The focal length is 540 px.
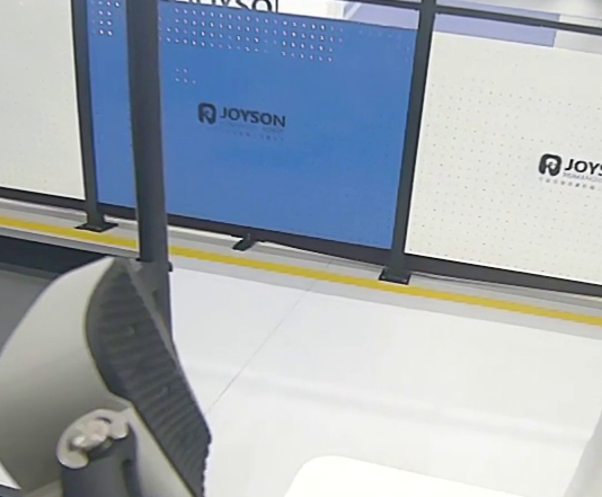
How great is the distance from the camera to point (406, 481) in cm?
45.6

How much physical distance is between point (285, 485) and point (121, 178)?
1.820 metres

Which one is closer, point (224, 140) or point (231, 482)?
point (231, 482)

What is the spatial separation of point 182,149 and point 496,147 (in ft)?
4.524

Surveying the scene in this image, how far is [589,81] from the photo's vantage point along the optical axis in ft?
6.341

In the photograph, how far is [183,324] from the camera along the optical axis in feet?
6.611

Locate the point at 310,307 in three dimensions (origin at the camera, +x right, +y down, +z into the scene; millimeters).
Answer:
(40, 234, 2181)

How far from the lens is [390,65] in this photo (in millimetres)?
2153

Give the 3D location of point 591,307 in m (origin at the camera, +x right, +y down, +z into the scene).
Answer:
(1.303, 0.262, 2.249)

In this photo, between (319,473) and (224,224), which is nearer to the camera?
(319,473)

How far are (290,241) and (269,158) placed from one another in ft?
1.266

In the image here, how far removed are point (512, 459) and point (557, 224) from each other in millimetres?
1160

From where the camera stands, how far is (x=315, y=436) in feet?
4.667

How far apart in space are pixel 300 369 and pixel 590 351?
111.2 centimetres

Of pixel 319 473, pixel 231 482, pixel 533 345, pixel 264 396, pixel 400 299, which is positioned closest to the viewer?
pixel 319 473

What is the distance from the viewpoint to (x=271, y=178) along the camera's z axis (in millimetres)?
2472

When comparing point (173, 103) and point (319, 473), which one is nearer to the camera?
point (319, 473)

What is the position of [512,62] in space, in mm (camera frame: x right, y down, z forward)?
(808, -727, 2006)

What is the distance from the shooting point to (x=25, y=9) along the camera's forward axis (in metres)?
2.538

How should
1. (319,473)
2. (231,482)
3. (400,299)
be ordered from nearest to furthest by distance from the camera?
(319,473) → (231,482) → (400,299)

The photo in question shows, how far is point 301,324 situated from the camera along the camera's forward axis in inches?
80.47

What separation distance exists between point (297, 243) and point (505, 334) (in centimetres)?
103.1

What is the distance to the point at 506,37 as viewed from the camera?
6.611 feet
